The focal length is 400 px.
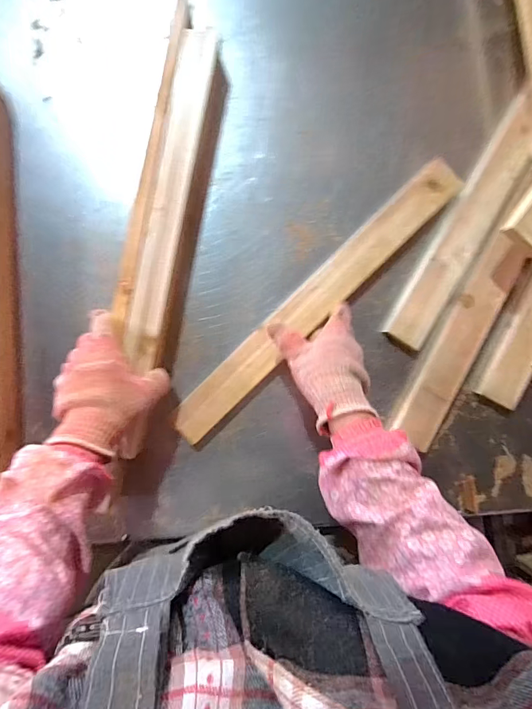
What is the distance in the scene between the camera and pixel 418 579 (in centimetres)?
31.8

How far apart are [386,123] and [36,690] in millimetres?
631

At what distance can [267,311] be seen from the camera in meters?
0.538

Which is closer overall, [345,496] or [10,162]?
[345,496]

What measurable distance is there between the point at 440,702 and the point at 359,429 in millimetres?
219

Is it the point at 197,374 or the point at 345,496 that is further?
the point at 197,374

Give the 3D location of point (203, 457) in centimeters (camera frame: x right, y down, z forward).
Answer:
(-8.3, 13.6, 52.7)

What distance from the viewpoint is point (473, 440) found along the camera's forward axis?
56.0cm

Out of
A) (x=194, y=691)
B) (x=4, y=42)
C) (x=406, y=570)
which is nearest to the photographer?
(x=194, y=691)

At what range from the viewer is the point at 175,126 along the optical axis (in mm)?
461

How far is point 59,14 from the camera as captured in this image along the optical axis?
1.626 feet

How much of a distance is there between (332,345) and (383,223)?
20.1 cm

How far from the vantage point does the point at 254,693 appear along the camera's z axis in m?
0.192

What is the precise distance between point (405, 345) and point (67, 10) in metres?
0.600

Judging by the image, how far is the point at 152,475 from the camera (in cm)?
56.5

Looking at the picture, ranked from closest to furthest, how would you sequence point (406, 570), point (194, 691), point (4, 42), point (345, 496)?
point (194, 691)
point (406, 570)
point (345, 496)
point (4, 42)

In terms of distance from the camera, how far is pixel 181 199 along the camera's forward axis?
46.2cm

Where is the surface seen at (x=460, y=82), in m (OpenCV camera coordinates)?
(0.265, -0.371, 0.544)

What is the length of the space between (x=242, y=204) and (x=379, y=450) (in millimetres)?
349

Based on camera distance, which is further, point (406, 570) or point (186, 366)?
point (186, 366)

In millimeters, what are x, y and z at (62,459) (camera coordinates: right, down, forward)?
(-180, 92, 353)

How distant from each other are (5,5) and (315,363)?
568 mm

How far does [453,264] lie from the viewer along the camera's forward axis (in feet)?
1.735
